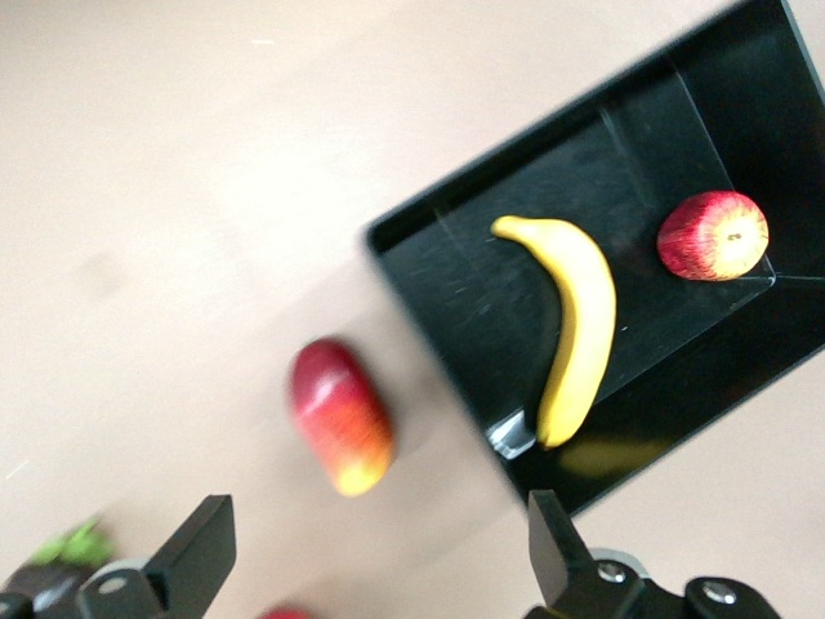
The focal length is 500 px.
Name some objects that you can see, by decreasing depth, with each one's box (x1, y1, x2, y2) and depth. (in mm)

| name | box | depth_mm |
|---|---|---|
| yellow banana | [491, 215, 616, 447] | 392 |
| black plastic tray | [369, 0, 825, 511] | 390 |
| red apple | [657, 191, 768, 281] | 376 |
| red fruit | [291, 338, 394, 496] | 355 |
| purple eggplant | [3, 518, 113, 613] | 349 |

